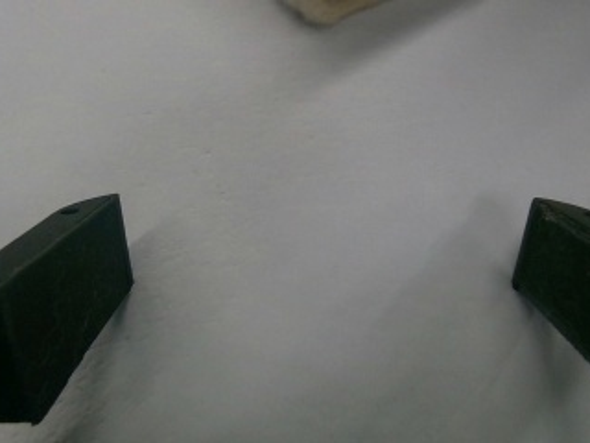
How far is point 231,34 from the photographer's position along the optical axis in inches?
5.14

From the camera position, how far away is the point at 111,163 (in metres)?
0.111

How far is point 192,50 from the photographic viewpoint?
127 millimetres

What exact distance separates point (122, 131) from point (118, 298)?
0.168ft

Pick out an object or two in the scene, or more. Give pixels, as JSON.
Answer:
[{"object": "glove", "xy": [325, 6]}]

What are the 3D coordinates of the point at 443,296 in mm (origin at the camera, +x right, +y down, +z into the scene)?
(36, 18, 97)

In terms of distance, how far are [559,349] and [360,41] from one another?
0.343ft

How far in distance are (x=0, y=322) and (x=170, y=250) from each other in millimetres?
48

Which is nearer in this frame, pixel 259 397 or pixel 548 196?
pixel 259 397

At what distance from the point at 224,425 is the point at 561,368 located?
7.7cm

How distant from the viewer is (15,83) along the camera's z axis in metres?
0.121

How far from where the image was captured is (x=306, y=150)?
0.372ft

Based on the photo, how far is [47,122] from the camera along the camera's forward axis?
0.116 metres

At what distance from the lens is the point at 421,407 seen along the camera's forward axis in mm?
87

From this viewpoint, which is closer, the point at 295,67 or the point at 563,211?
the point at 563,211

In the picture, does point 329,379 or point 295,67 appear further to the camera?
point 295,67

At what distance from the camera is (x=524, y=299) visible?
3.83 inches

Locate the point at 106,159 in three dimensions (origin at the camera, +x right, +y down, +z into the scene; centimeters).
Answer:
(-5.3, -1.7, 11.1)
